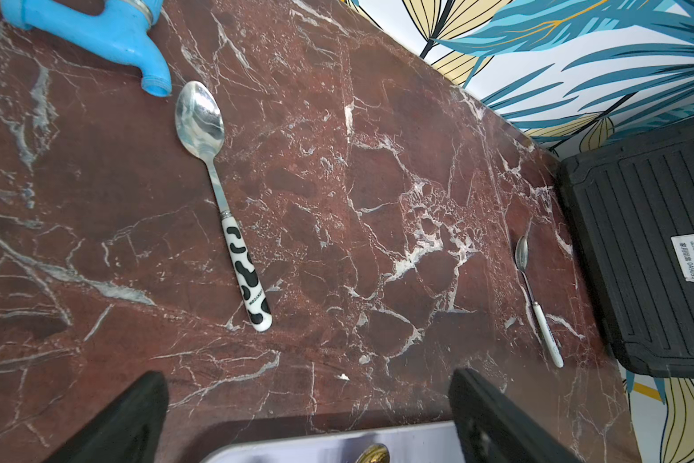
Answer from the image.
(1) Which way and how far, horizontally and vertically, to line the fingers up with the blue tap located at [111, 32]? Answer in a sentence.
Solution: You'd go 13.3 cm left and 9.8 cm up.
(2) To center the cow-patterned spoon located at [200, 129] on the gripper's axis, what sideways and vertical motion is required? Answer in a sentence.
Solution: It's 8.0 cm left and 3.9 cm up in the gripper's frame.
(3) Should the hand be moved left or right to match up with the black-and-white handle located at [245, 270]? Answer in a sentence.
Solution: For the black-and-white handle located at [245, 270], it's left.
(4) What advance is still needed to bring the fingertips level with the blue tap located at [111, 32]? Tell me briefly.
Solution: 17.0 cm from the fingertips.
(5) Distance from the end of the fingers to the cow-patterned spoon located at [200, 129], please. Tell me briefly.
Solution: 18.5 cm in a straight line.
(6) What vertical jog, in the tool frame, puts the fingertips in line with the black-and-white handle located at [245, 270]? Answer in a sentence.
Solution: Move the gripper 4.7 cm down.
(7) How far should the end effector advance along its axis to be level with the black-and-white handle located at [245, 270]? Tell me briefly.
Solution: The black-and-white handle located at [245, 270]: 11.6 cm.
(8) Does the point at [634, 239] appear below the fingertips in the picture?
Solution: No.
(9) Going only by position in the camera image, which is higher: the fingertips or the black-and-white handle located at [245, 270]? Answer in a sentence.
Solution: In the camera image, the black-and-white handle located at [245, 270] appears higher than the fingertips.
